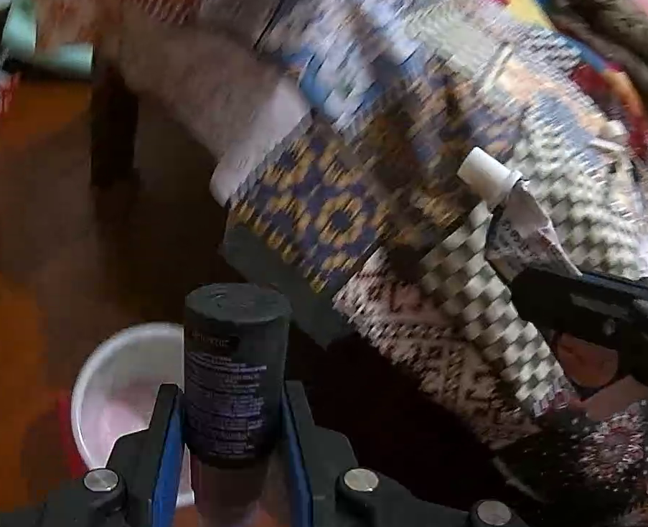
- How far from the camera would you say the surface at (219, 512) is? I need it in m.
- 0.110 m.
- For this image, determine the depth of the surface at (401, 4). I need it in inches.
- 14.7 in.
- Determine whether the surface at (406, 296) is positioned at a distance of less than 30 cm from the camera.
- No.
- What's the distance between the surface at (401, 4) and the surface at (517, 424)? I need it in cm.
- 41.7 cm.
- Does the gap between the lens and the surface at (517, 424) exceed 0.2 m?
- Yes.
